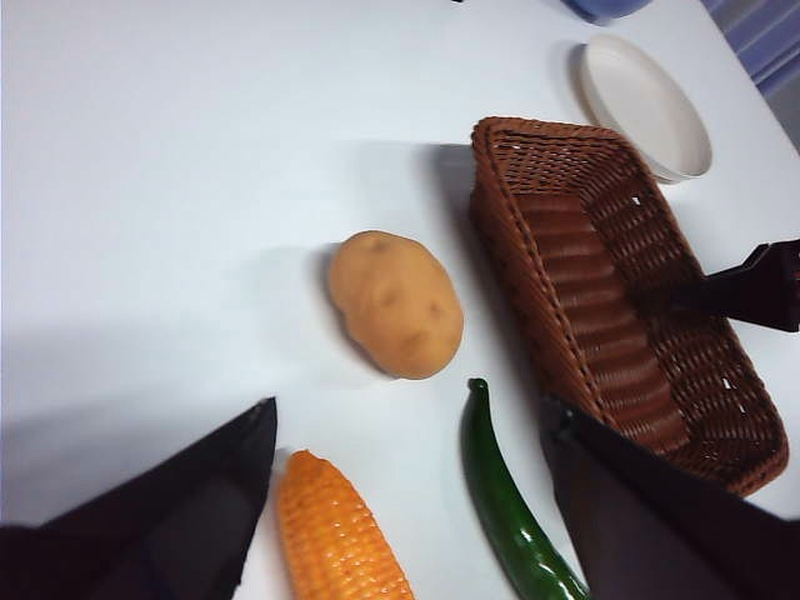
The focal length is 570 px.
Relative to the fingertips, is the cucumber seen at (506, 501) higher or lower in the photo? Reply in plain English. The cucumber seen at (506, 501) is lower in the photo.
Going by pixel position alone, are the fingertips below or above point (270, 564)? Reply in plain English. The fingertips appear above point (270, 564) in the photo.
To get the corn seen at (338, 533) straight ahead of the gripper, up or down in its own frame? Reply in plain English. In the tool frame, pointing straight at the corn seen at (338, 533) requires the gripper to move down.
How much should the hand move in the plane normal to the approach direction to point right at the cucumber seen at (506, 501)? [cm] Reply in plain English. It's 5.4 cm to the right and 14.5 cm down in the gripper's frame.
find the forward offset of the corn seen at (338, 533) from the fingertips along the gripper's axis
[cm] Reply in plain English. That'd be 8.2 cm.
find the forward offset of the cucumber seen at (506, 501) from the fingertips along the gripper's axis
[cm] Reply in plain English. That'd be 14.4 cm.
